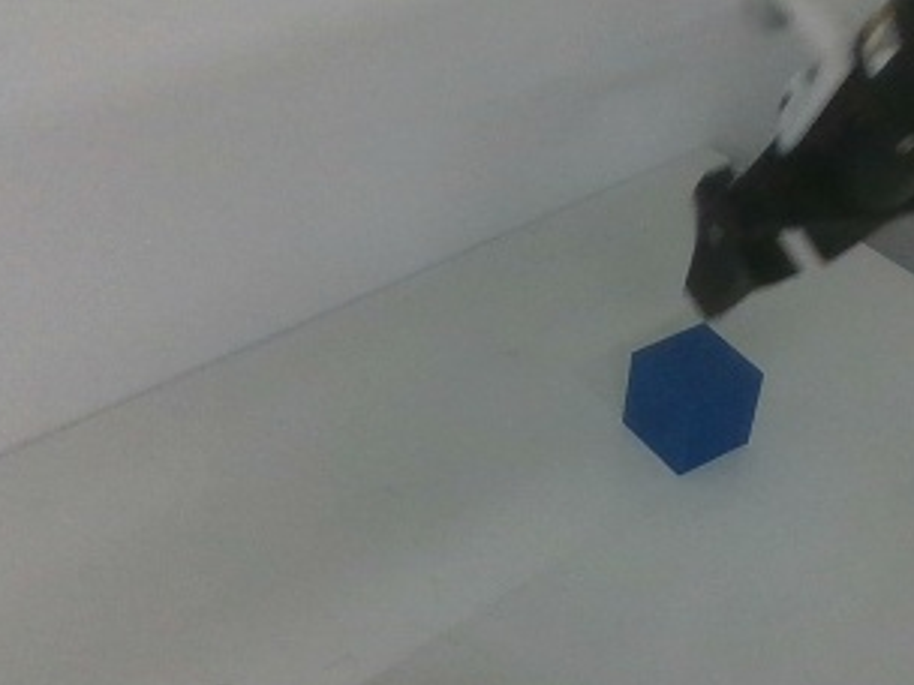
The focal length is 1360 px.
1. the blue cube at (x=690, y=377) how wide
About 77 mm
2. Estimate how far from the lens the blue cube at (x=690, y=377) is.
About 717 mm
